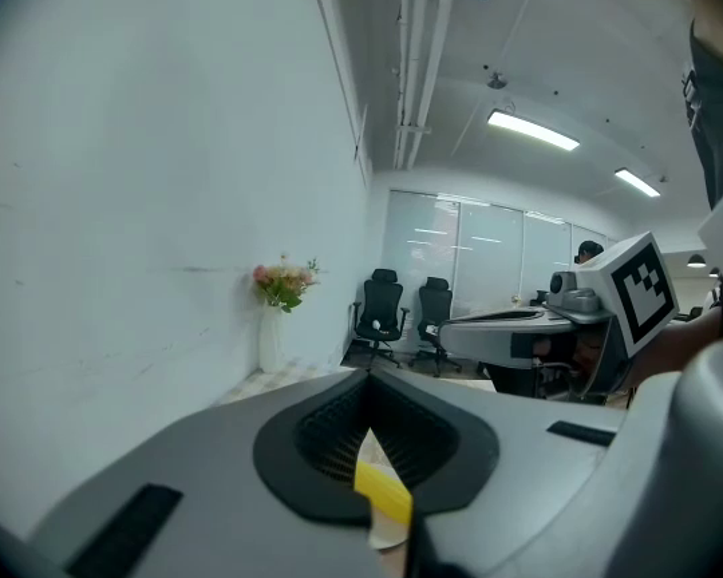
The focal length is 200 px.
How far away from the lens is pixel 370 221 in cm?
279.7

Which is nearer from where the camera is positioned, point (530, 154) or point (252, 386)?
point (252, 386)

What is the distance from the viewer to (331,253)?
1.295 m

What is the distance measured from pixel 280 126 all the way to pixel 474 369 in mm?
3605

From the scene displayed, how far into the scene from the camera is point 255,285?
53.6 cm

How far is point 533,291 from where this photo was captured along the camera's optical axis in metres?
2.646

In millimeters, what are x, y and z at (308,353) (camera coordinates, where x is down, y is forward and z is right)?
(360, 1078, -290)

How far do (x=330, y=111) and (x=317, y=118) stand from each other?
0.669ft

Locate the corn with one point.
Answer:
[384,495]

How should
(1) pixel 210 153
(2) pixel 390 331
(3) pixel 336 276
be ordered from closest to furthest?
1. (1) pixel 210 153
2. (3) pixel 336 276
3. (2) pixel 390 331

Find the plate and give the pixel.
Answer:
[390, 531]

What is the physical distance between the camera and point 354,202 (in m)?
1.773

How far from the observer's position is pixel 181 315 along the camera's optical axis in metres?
0.305

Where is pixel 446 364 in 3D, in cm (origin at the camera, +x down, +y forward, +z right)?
(119.8, 293.7, 131.4)

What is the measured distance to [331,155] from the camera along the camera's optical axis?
97.3 centimetres

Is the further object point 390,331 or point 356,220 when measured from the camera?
point 390,331

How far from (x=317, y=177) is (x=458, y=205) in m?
2.544

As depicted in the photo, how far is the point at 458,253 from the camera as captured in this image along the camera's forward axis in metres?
2.725

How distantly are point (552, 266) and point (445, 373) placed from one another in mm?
2511
